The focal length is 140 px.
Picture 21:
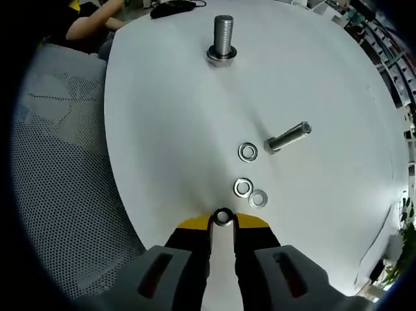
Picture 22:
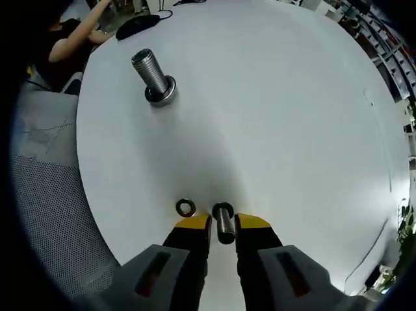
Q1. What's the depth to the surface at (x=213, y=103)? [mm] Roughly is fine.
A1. 144

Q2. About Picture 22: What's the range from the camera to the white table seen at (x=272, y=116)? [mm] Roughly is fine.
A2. 142

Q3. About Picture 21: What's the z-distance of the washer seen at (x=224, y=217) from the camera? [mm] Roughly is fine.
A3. 126

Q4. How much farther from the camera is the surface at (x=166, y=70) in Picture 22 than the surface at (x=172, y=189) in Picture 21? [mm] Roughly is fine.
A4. 21

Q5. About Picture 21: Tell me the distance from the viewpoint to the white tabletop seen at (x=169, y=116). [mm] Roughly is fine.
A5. 141

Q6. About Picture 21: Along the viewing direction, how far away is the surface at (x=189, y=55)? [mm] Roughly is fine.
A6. 154

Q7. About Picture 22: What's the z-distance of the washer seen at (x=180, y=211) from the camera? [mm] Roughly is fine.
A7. 127

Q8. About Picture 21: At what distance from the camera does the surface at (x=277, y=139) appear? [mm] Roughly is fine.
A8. 118

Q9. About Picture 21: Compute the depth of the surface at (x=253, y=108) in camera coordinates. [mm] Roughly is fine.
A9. 144

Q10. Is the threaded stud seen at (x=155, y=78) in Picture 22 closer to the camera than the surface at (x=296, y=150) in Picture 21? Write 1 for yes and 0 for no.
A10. 1

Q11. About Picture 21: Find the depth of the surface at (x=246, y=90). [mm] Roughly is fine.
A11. 147

